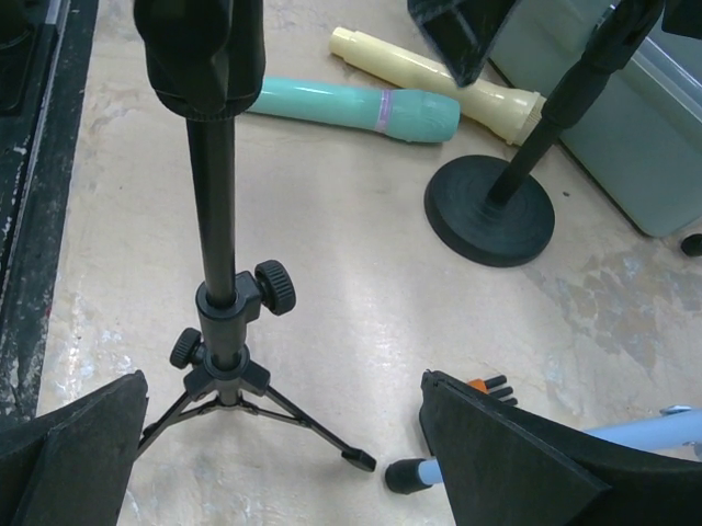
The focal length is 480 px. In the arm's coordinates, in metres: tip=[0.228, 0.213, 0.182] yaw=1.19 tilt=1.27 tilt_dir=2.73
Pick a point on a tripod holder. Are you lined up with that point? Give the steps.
Tripod holder: pixel (200, 33)
Where the gripper would land, going straight down: (259, 469)
Gap right in the image ~ -0.021 m
Gap up in the image ~ 0.022 m
Image right, in the arm's axes = (cos(yaw), sin(yaw)) = (cos(1.19), sin(1.19)) = (0.372, 0.928)
Image up, in the arm's axes = (-sin(yaw), cos(yaw)) = (-0.928, 0.372)
Move = gap right * image right + gap up * image up = -0.021 * (0.372, 0.928) + 0.022 * (-0.928, 0.372) = (-0.028, -0.011) m
New position = tip + move = (0.228, 0.213) + (-0.028, -0.011) = (0.200, 0.202) m
Distance to move = sqrt((-0.028)**2 + (-0.011)**2) = 0.030 m
Lined up (within 0.02 m)? 0.030 >= 0.02, so no
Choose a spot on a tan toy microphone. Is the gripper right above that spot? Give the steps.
Tan toy microphone: pixel (504, 109)
Where the gripper would land, going straight down: (259, 469)
Gap right in the image ~ 0.214 m
Gap up in the image ~ 0.298 m
Image right, in the arm's axes = (cos(yaw), sin(yaw)) = (cos(1.19), sin(1.19)) = (0.372, 0.928)
Image up, in the arm's axes = (-sin(yaw), cos(yaw)) = (-0.928, 0.372)
Move = gap right * image right + gap up * image up = 0.214 * (0.372, 0.928) + 0.298 * (-0.928, 0.372) = (-0.197, 0.309) m
New position = tip + move = (0.228, 0.213) + (-0.197, 0.309) = (0.031, 0.522) m
Distance to move = sqrt((-0.197)**2 + 0.309**2) = 0.366 m
Lined up (within 0.02 m)? 0.366 >= 0.02, so no
